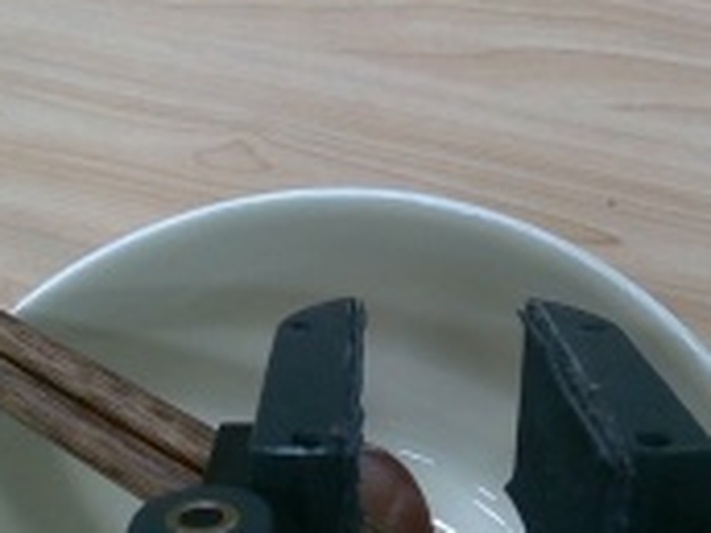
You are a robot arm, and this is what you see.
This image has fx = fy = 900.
The image puts the spot at pixel column 84, row 6 at a depth of 0.287 meters.
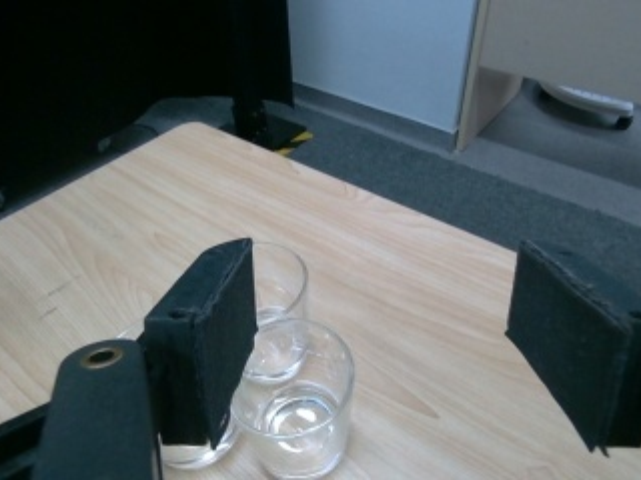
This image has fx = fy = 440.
The image puts the spot at pixel column 449, row 299 at a depth of 0.374 meters.
